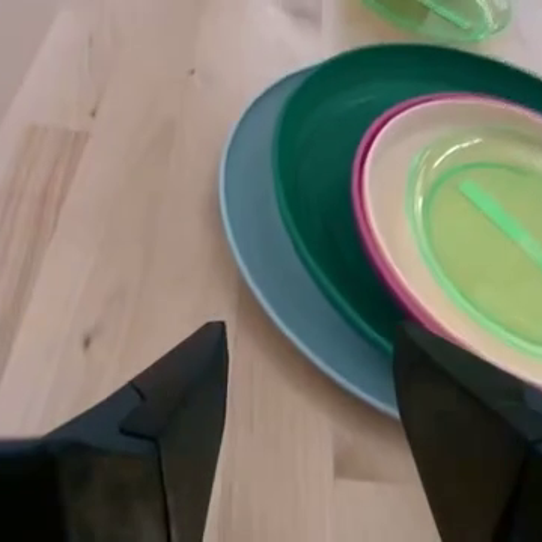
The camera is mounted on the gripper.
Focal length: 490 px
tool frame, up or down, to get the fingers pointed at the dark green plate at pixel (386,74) up
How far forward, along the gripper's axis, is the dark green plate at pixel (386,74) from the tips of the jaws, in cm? 23.8 cm
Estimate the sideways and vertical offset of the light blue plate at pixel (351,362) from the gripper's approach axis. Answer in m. right by 0.028 m and down by 0.056 m
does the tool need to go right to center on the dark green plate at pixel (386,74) yes
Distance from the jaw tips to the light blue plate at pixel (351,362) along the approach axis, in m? 0.091 m
